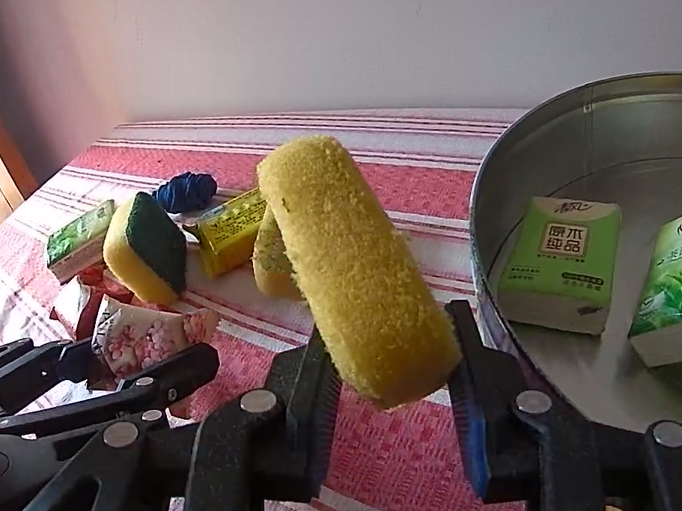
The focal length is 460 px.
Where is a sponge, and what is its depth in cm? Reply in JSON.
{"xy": [391, 343], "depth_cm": 8.5}
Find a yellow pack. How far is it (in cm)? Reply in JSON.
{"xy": [225, 232], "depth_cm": 26.7}
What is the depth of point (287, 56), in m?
0.430
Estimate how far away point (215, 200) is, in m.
0.341
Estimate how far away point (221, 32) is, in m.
0.441
